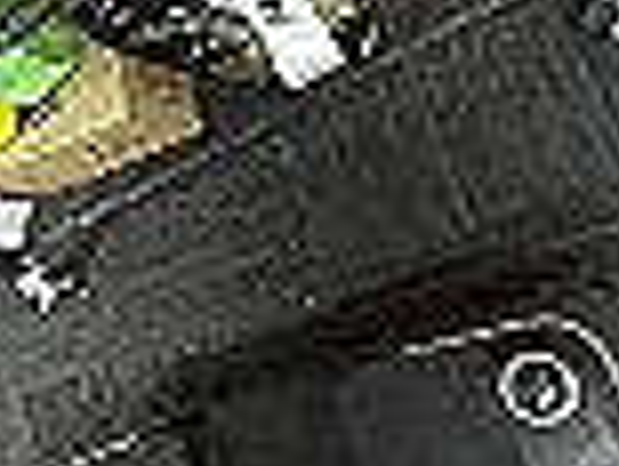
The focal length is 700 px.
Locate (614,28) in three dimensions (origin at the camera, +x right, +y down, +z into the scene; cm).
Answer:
(31.6, -21.5, 79.7)

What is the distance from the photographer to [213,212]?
1.056m

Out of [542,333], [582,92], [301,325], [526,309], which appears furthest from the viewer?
[301,325]

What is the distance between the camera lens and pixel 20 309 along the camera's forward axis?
123.0cm

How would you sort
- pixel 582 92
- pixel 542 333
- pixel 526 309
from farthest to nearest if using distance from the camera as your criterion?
1. pixel 582 92
2. pixel 526 309
3. pixel 542 333

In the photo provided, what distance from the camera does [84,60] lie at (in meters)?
0.701

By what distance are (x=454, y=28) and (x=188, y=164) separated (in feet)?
1.100

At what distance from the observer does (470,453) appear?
1.992 ft

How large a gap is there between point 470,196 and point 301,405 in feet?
1.129

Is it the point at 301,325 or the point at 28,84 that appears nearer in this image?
the point at 28,84

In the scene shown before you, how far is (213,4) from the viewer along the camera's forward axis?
592 millimetres

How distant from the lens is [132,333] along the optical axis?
1.116 meters

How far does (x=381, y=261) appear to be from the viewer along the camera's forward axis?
94.6 cm

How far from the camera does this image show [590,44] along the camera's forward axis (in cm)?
85.3

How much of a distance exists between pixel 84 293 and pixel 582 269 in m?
0.773

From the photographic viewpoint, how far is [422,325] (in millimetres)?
868

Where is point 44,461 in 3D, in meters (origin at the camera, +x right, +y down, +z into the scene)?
(-0.470, 0.409, 1.187)

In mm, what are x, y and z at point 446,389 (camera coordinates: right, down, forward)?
(114, 135, 625)

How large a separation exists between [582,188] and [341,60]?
0.324m

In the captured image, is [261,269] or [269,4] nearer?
[269,4]

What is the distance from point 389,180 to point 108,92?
0.401m

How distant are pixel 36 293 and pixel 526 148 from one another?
76.6 centimetres

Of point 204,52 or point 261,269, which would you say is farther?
point 261,269
